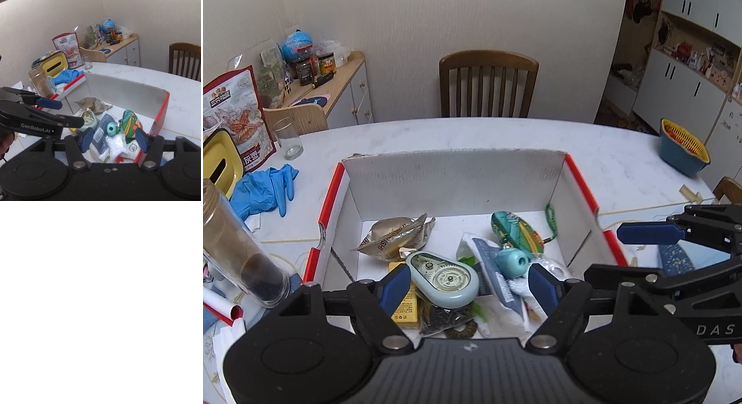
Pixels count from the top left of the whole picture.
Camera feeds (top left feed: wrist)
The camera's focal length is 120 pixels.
Can you estimate how wide the teal bead @ column 111, row 129 actually is?
22 millimetres
How far does the teal bead @ column 111, row 129 lie from the point of view of this shot?
257 millimetres
